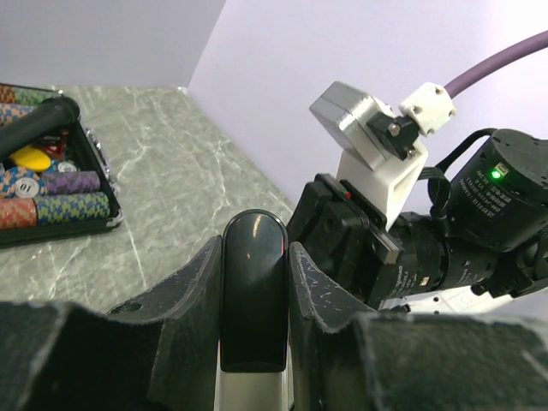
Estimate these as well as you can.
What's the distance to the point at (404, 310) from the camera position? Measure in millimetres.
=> About 466 mm
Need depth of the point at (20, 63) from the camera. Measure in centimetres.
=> About 57.1 cm
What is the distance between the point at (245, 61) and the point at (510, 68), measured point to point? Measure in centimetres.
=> About 54.8 cm
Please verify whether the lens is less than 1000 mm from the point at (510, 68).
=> Yes
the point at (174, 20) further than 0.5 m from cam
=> Yes
